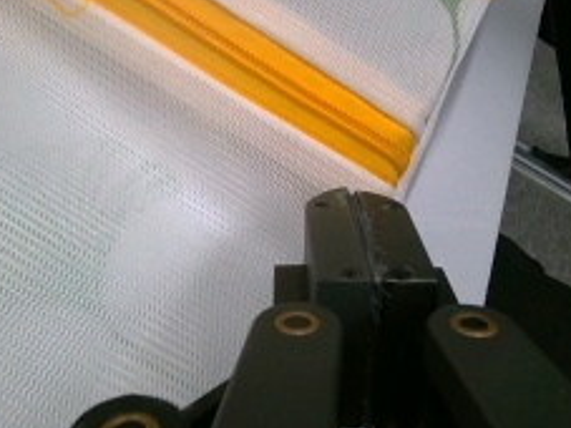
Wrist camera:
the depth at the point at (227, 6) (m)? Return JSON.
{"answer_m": 0.133}
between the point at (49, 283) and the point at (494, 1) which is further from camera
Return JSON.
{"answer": "point at (494, 1)"}
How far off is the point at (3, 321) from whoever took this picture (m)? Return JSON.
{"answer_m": 0.084}
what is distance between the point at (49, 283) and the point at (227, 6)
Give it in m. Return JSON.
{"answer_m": 0.079}
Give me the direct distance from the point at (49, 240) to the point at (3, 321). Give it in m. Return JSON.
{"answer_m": 0.015}
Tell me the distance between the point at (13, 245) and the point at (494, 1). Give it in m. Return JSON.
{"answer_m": 0.160}
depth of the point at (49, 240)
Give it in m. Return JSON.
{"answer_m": 0.093}
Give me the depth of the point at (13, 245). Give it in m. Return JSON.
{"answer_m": 0.091}
